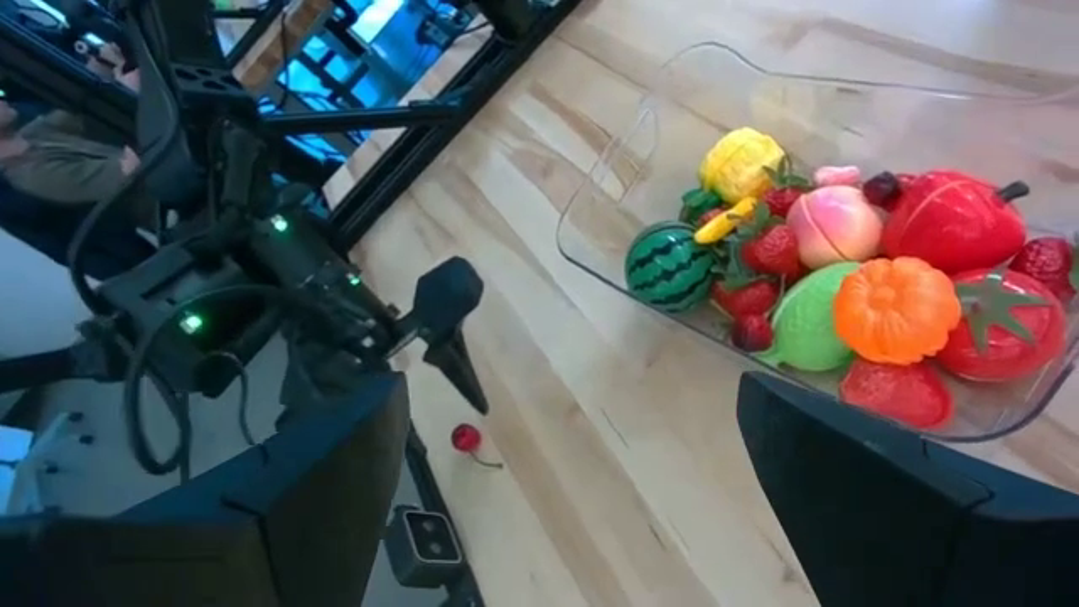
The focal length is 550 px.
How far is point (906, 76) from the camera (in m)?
0.380
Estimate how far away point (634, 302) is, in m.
0.429
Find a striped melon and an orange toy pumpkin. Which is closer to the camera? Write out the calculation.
Striped melon: pixel (668, 262), depth ~ 35.7 cm
Orange toy pumpkin: pixel (897, 309), depth ~ 25.0 cm
Depths: 25.0 < 35.7
Closer: orange toy pumpkin
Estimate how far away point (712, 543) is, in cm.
32.5
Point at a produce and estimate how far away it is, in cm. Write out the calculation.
Position in the image: (1005, 339)
Edge pixels: (1000, 270), (1000, 380)
Size in the image = 380 - 270 = 110 px
Physical size ~ 5.1 cm
Distance from the camera = focal length * physical size / size in the image = 550 * 5.1 / 110 = 25.5 cm
